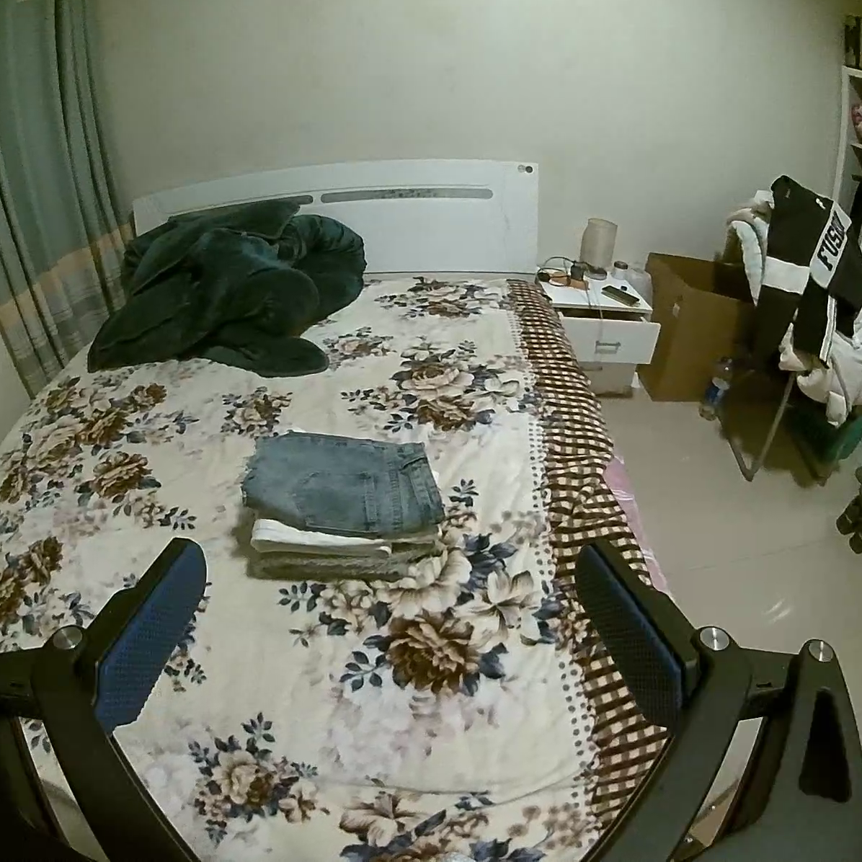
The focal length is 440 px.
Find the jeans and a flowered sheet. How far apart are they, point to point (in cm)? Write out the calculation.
Jeans: pixel (346, 486), depth ≈ 74.2 cm
Flowered sheet: pixel (450, 707), depth ≈ 55.1 cm
Gap in the image plane ≈ 35.5 cm
Depth gap = 74.2 - 55.1 = 19.1 cm
Straight-line distance = √(gap in the image plane² + depth gap²) = √(35.5² + 19.1²) = 40.3 cm
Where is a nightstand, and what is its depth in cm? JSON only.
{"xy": [614, 336], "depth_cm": 160.9}
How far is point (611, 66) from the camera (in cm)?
126.4
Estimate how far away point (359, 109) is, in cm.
152.9
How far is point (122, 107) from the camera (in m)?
1.487
